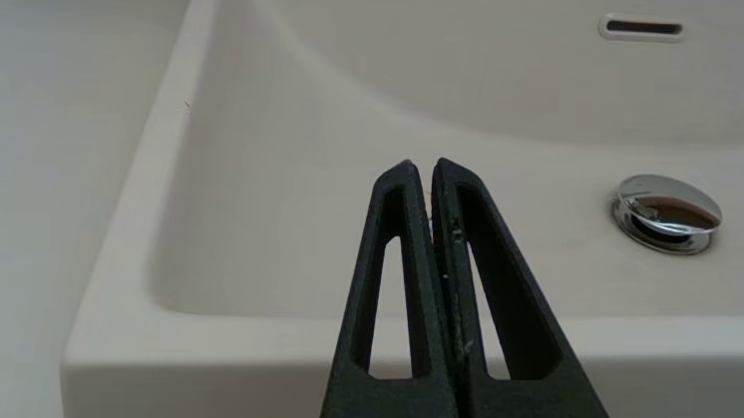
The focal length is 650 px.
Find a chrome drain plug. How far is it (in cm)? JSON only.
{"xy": [666, 211], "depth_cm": 41.0}
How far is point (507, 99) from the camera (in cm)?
46.4
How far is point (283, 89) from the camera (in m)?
0.406
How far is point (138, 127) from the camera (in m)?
0.338
